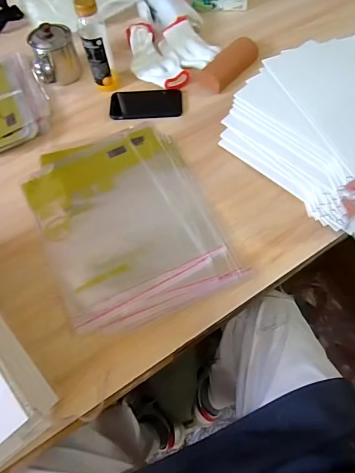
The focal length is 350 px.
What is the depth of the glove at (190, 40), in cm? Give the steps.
Opposite edges: (166, 26), (207, 65)
Actual size ≈ 12.5 cm
Size in the image = √((207 - 166)² + (65 - 26)²) = 57 px
Distance from the camera = focal length · actual size / size in the image = 350 · 12.5 / 57 = 76.8 cm
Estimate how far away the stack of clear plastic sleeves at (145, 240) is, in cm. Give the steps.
Opposite edges: (90, 143), (163, 312)
Actual size ≈ 32.0 cm
Size in the image = √((163 - 90)² + (312 - 143)²) = 184 px
Distance from the camera = focal length · actual size / size in the image = 350 · 32.0 / 184 = 60.9 cm
